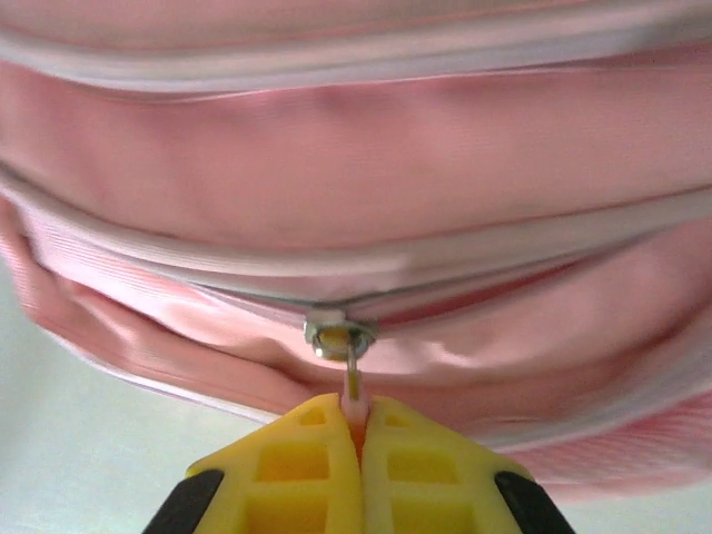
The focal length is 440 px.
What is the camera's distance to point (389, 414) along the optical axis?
8.4 cm

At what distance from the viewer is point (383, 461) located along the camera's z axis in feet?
0.227

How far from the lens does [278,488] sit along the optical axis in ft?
0.199

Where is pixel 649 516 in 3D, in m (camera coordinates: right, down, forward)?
(0.121, 0.103, 0.178)

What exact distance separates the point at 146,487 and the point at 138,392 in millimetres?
44

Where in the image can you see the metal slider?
(336,335)

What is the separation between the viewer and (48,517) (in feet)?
0.669

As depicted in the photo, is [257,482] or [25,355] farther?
[25,355]

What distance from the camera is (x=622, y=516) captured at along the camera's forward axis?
17.9cm

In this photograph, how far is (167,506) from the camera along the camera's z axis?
56mm

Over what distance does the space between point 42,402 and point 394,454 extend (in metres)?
0.204

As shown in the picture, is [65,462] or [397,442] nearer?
[397,442]

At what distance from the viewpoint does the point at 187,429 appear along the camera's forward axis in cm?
19.7

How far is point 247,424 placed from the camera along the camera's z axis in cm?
19.1

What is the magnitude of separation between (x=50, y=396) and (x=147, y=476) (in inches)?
2.33

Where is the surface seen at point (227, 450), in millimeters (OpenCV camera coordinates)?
(-20, 29, 70)
